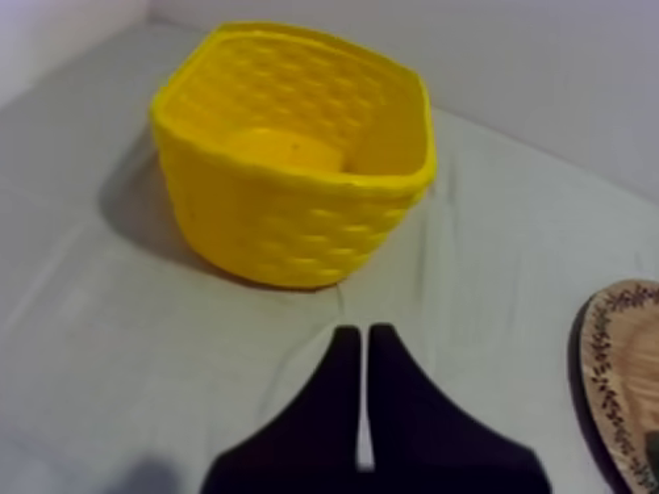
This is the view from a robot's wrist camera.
depth order the surface at <449, 185> vs the surface at <44, 217> - farther = the surface at <449, 185>
closer to camera (the surface at <105, 455> vs the surface at <182, 381>) = the surface at <105, 455>
the surface at <155, 380> z-depth = 29.3 cm
the surface at <513, 29> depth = 60.1 cm
the surface at <44, 217> to the surface at <574, 158> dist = 67.9 cm
true distance the surface at <513, 29> to the surface at <105, 455> = 65.2 cm
the surface at <182, 381> / the surface at <449, 185> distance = 36.6 cm
the surface at <574, 158> distance from lens = 68.2 cm
